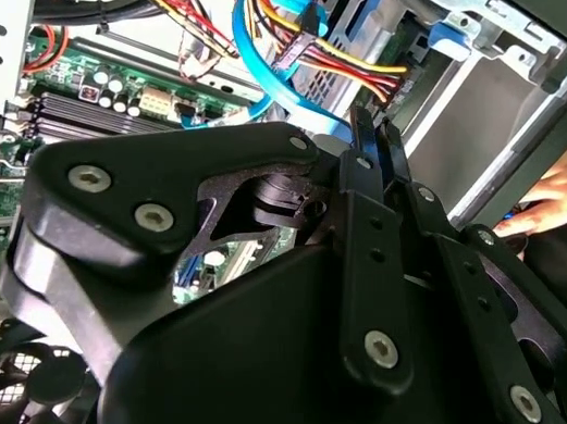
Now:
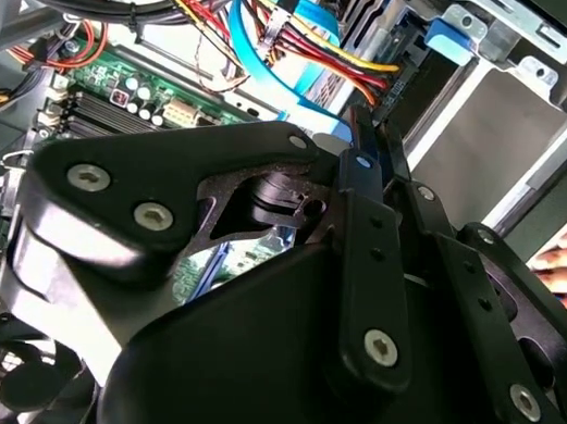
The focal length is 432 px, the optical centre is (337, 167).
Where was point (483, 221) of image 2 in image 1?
[475, 183]
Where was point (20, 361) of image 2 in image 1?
[35, 359]
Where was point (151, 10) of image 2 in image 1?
[121, 5]
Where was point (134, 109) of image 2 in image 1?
[107, 103]
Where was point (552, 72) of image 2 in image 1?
[531, 56]
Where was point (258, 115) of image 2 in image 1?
[232, 91]
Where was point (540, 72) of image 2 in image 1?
[522, 57]
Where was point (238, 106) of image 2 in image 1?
[212, 84]
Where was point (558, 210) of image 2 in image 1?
[536, 168]
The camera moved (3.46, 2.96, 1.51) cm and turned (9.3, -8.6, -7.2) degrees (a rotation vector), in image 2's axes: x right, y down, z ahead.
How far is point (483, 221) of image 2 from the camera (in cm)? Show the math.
In image 1: (475, 183)
Lens distortion: small
With the camera's turn undone = (475, 183) rotated by (-9.3, 8.6, 7.2) degrees = (547, 281)
Disparity in x = 547 − 483 = 64 px
Pixels from centre = 547 − 337 = 210 px
Depth = (focal length × move right − pixels from centre × move ahead) ÷ disparity = (432 × 3.46 − 210 × 1.51) ÷ 64 = (1494.72 − 317.1) ÷ 64 = 1177.62 ÷ 64 = 18.4 cm
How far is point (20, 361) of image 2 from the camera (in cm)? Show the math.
In image 1: (35, 359)
Lens distortion: small
With the camera's turn undone = (35, 359) rotated by (-9.3, 8.6, 7.2) degrees = (79, 390)
Disparity in x = 79 − 20 = 59 px
Pixels from centre = 79 − 337 = -258 px
Depth = (focal length × move right − pixels from centre × move ahead) ÷ disparity = (432 × 3.46 − (-258) × 1.51) ÷ 59 = (1494.72 − (-389.58)) ÷ 59 = 1884.3 ÷ 59 = 31.9 cm
